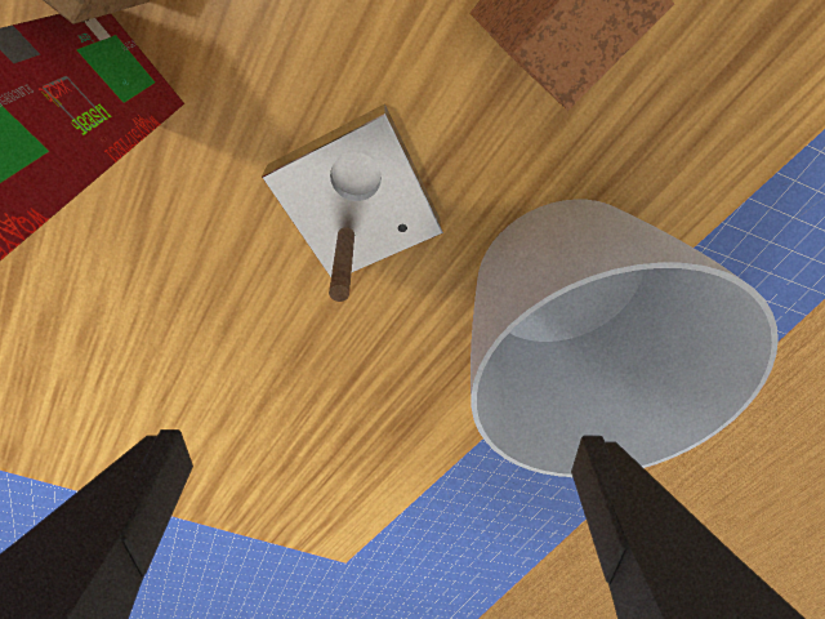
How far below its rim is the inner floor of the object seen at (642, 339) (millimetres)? 82
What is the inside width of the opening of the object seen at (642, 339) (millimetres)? 118
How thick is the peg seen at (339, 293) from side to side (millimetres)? 8
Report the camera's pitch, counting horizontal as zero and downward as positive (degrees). 53
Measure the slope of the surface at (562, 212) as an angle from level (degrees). 78
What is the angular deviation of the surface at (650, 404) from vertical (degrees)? 10
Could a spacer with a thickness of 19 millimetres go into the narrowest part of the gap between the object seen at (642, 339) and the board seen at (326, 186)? Yes.
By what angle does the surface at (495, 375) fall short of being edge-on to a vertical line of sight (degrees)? 11
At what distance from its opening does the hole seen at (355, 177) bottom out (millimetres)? 7
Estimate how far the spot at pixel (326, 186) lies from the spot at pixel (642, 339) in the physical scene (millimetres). 185
